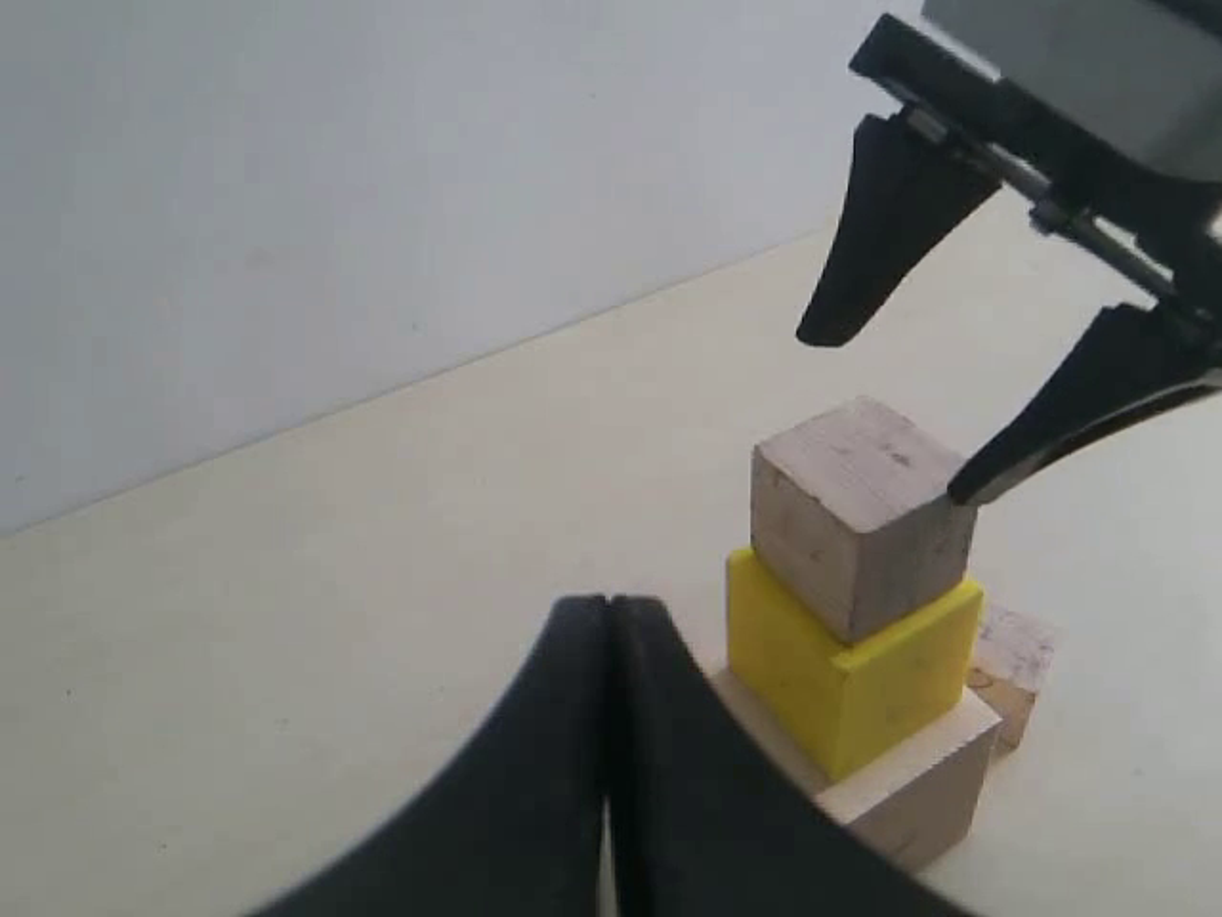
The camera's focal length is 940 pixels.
Operator: Please say which way the wooden cube at (860, 530) must be moved horizontally for it to be centred in this photo.
Robot: left
Operator: The wooden cube at (860, 530) stays where it is. Does the yellow cube at (846, 702) need to move up or down in the image to get there?
Robot: up
Operator: Is a gripper opening of 4.2 inches wide enough to fit around the wooden cube at (860, 530)?
Robot: yes
Operator: For the yellow cube at (846, 702) to end up horizontally centred in the image, which way sideways does it need to move?
Robot: left
